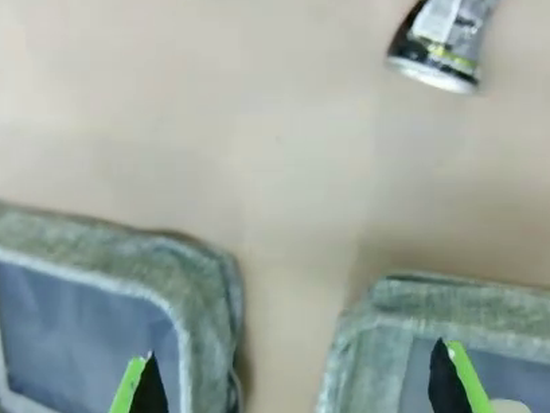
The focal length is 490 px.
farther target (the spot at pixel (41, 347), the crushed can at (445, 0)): The spot at pixel (41, 347).
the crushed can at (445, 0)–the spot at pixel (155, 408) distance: 215 mm.
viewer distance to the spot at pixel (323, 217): 299 mm.
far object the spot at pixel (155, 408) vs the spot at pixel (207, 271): The spot at pixel (207, 271).
